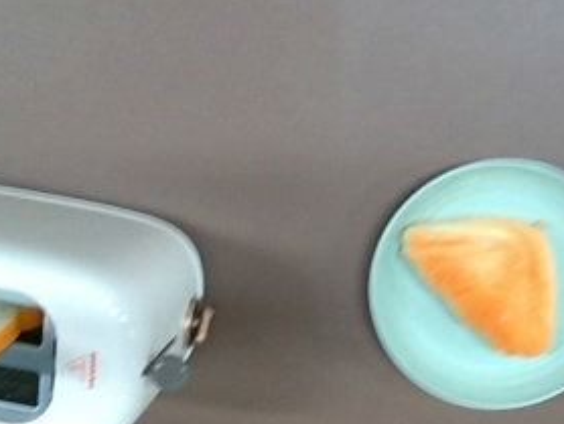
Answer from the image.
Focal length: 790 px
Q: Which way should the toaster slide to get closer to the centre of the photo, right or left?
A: right
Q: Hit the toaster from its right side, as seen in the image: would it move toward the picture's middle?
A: no
